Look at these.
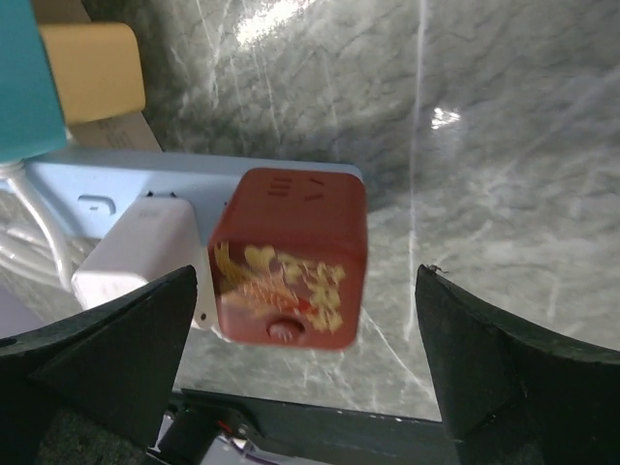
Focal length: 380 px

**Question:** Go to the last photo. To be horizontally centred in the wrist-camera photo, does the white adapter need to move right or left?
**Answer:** right

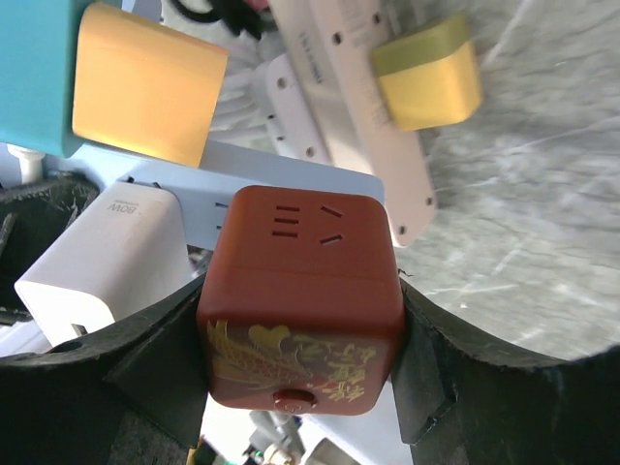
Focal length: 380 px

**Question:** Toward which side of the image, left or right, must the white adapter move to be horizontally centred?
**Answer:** right

